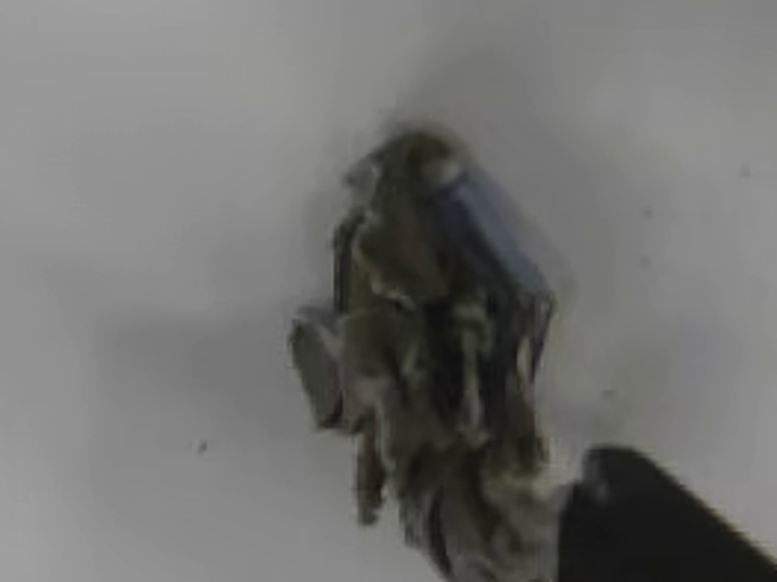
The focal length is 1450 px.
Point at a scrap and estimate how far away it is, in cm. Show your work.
Pixel: (438, 367)
Opposite edges: (413, 128), (439, 571)
Apparent size = sqrt((439 - 413)^2 + (571 - 128)^2) = 444 px
Physical size ≈ 4.4 cm
Depth = focal length * physical size / apparent size = 1450 * 4.4 / 444 = 14.4 cm
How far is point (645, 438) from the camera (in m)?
0.158
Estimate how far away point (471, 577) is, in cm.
14.1
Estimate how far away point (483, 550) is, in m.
0.141
